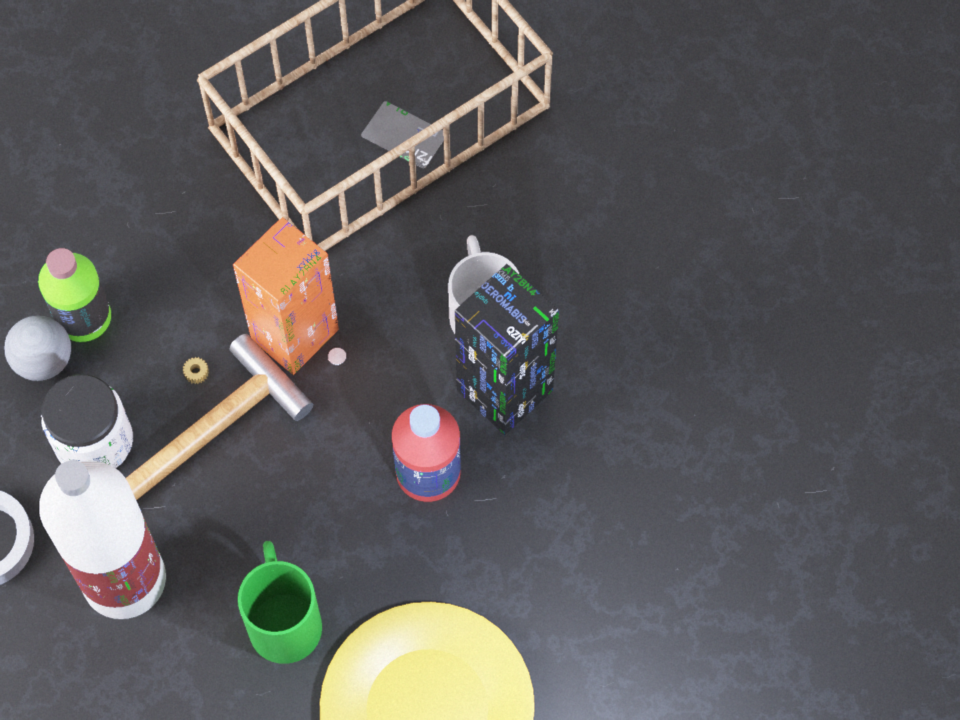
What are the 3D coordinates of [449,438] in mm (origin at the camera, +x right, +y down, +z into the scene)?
(-31, 80, 2182)

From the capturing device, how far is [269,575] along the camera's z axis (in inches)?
85.33

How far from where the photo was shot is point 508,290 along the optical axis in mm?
2144

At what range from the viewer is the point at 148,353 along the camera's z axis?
234.7 centimetres

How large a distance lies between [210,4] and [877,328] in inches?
34.06

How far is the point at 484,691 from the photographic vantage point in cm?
219.2

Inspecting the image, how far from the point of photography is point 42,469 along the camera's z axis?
2293 millimetres

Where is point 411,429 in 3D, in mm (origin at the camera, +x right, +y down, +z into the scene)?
(-69, 70, 2163)

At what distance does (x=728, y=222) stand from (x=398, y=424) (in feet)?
1.566

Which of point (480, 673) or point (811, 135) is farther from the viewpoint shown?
point (811, 135)

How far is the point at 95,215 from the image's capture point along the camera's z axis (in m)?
2.415

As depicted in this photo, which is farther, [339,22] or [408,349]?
[339,22]

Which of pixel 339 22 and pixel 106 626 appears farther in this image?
pixel 339 22

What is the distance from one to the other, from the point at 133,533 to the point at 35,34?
0.735 meters

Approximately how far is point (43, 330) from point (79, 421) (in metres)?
0.129

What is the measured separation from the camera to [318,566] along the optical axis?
2249 millimetres

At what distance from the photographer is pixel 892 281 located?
2.380m
